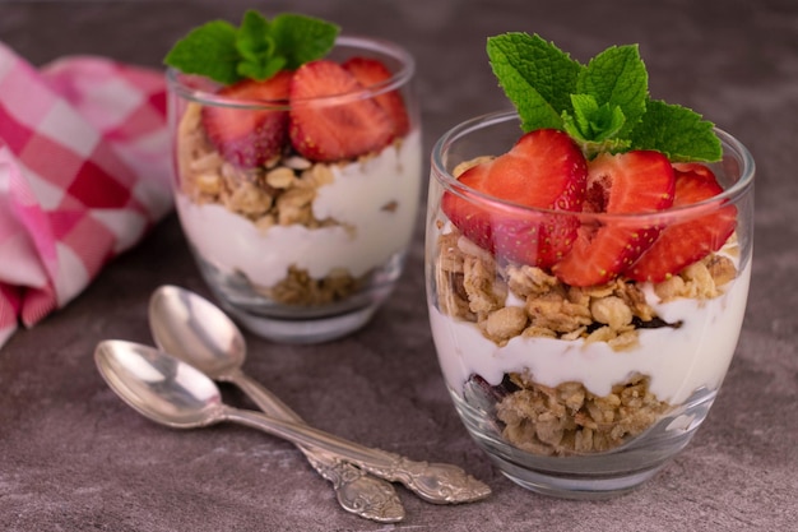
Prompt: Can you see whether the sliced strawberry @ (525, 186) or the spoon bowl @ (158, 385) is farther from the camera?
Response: Looks like the spoon bowl.

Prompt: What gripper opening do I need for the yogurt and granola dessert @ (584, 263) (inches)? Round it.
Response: Maybe 3 inches.

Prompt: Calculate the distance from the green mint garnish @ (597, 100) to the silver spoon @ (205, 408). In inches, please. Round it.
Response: Close to 6 inches.

